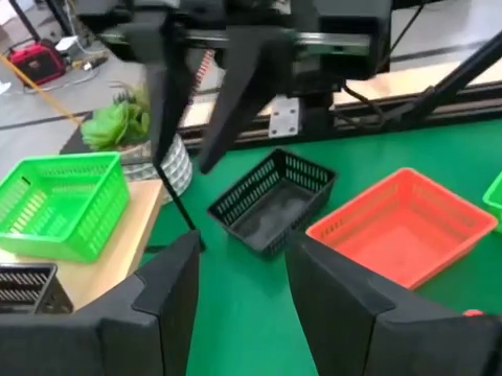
Which way must you shift to be aligned with the green basket near x=47, y=215: left or right?
a. right
b. left
b
you're the gripper. is the orange basket near x=408, y=228 less than 20 cm from your fingertips?
a. No
b. Yes
a
How much more must the gripper move forward for its fingers to be level with the green basket near x=47, y=215?
a. 27.4 cm
b. 123.2 cm
c. 45.3 cm
d. 74.7 cm
a
